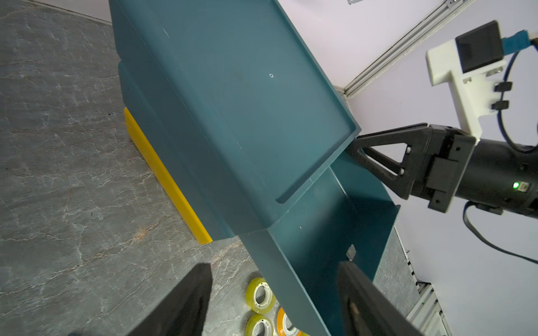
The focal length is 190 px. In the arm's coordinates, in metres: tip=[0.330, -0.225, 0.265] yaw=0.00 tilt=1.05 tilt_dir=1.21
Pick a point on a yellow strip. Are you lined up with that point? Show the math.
Yellow strip: at (166, 180)
Spot straight below the gripper: (183, 270)
Error right in the picture ≈ -0.053 m
Error up in the picture ≈ 0.103 m
Picture right, in the arm's axes = (cos(yaw), sin(yaw)) = (cos(0.00), sin(0.00)) = (1.000, 0.000)
Picture up, in the arm's axes = (-sin(yaw), cos(yaw)) = (0.000, 1.000)
Move = error right × picture right + error up × picture up = -0.053 × (1.000, 0.000) + 0.103 × (0.000, 1.000) = (-0.053, 0.103) m
New position = tip + move = (0.330, -0.225) + (-0.053, 0.103) = (0.277, -0.122) m
Length of the move = √((-0.053)² + 0.103²) = 0.116 m
Lined up (within 0.02 m)? 0.116 ≥ 0.02, so no
